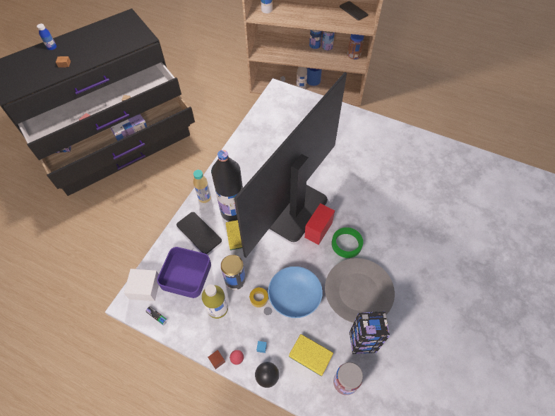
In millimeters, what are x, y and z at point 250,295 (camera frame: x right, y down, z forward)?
(-83, 265, 1312)

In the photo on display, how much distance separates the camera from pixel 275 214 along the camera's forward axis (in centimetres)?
134.3

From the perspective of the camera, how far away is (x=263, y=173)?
3.600 ft

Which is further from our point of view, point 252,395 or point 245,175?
point 252,395

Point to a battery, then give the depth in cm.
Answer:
(157,315), 127.9 cm

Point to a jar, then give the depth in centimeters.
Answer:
(348,378), 110.2 centimeters

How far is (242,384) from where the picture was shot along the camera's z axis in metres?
1.196

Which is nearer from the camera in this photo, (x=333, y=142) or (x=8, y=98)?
(x=333, y=142)

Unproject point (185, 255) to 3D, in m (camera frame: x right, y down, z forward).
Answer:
(-0.299, 0.154, 1.400)

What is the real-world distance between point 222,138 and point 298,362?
5.186 ft

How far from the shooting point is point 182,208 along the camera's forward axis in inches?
59.00

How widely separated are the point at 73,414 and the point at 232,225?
1076 mm

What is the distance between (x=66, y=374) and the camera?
182.7 centimetres

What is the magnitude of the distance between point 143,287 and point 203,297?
208 mm

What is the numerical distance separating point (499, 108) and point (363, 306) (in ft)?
6.307

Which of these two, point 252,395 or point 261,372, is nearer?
point 261,372

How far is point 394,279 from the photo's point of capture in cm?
135.5

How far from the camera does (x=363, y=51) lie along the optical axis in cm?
250.6

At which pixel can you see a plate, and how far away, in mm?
(359,288), 1336 mm

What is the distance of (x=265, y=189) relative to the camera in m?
1.160
